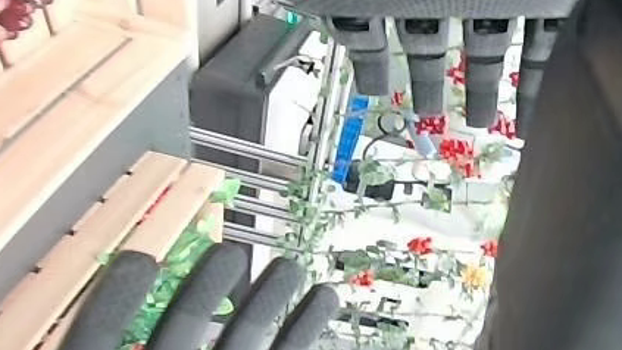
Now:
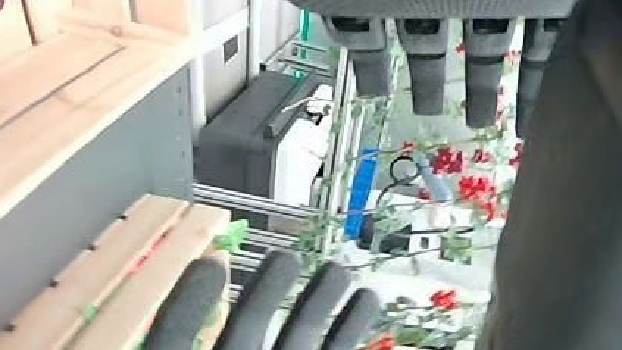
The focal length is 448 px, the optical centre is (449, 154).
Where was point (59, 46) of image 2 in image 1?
[74, 37]
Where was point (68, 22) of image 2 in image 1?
[81, 14]
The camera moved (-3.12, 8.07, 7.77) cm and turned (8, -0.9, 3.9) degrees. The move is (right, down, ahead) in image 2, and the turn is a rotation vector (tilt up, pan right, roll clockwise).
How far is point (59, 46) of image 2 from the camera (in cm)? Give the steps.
Same point in image 1: (74, 37)
Lens distortion: small
With the camera's turn undone = (74, 37) rotated by (-8, 0.9, -3.9) degrees = (89, 127)
Shift in y = 127 − 46 = 81 px
Pixels from centre = 127 − 154 = -27 px
Depth = (focal length × move down − pixels from centre × move ahead) / shift = (448 × 8.07 − (-27) × 7.77) / 81 = (3615.36 − (-209.79)) / 81 = 3825.15 / 81 = 47.2 cm
